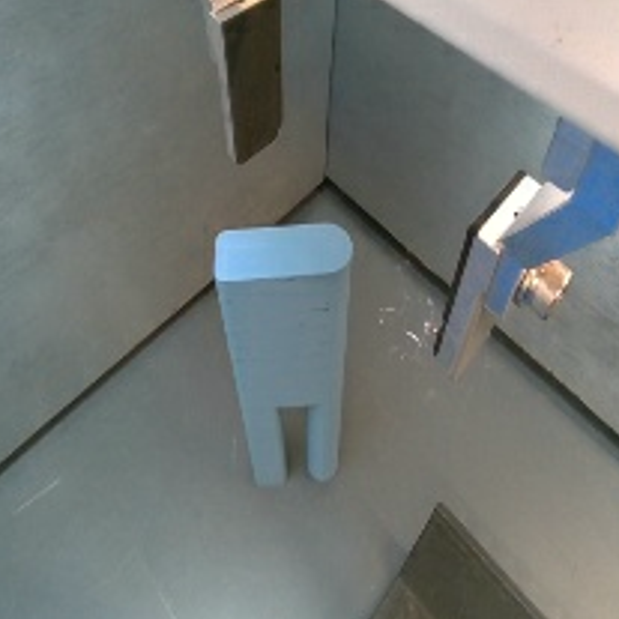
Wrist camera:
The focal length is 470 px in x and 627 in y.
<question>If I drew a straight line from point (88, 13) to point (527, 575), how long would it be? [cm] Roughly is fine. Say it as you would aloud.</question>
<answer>thirty-eight centimetres</answer>
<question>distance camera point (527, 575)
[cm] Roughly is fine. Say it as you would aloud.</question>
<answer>twenty-six centimetres</answer>
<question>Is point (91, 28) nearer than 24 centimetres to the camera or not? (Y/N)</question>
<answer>N</answer>
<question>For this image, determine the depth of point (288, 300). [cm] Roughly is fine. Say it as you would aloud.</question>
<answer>eighteen centimetres</answer>
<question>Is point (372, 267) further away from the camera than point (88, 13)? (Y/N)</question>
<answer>Y</answer>
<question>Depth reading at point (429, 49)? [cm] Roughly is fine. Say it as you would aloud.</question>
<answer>thirty-five centimetres</answer>
